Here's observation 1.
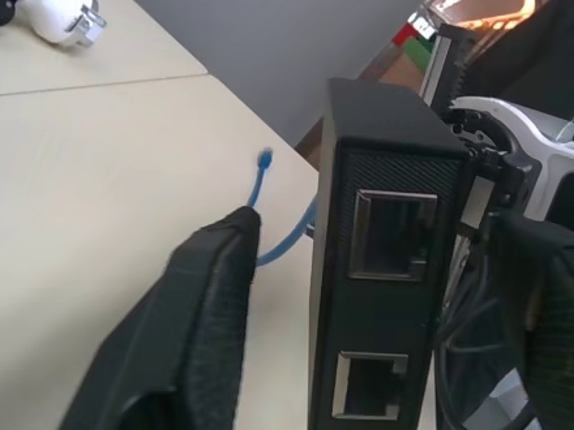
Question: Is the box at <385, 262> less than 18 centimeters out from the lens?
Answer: Yes.

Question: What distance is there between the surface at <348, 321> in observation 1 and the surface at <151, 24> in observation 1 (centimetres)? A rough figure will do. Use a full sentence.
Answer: In the real scene, the surface at <348, 321> in observation 1 and the surface at <151, 24> in observation 1 are separated by 61 centimeters, point to point.

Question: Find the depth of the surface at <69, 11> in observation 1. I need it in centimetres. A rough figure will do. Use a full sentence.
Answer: The surface at <69, 11> in observation 1 lies at roughly 38 centimeters from the camera.

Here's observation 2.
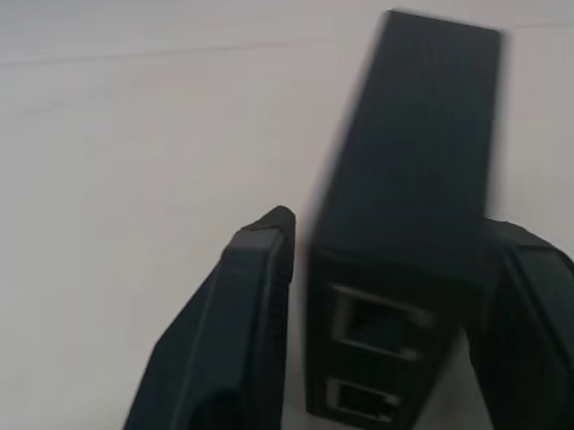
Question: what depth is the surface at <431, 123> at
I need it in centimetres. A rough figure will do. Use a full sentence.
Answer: Seen from the camera, the surface at <431, 123> lies at a depth of 8 centimeters.

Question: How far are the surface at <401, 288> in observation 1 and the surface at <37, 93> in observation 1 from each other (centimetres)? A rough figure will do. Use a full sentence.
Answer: The straight-line distance between the surface at <401, 288> in observation 1 and the surface at <37, 93> in observation 1 is 35 centimeters.

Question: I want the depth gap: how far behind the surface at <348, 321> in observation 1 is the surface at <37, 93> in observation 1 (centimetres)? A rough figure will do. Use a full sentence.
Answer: The depth of the surface at <37, 93> in observation 1 exceeds that of the surface at <348, 321> in observation 1 by 27 centimeters.

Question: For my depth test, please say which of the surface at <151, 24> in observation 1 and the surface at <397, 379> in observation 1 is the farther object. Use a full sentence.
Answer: Between the surface at <151, 24> in observation 1 and the surface at <397, 379> in observation 1, the more distant from the lens is the surface at <151, 24> in observation 1.

